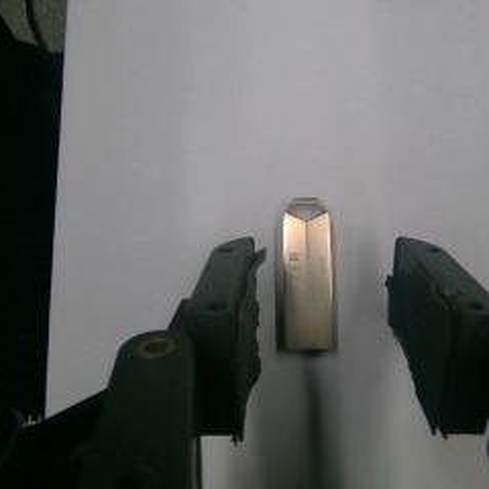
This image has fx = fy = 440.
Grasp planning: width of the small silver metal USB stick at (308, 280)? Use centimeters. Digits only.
1.5
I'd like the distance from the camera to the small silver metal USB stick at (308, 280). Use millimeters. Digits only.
111
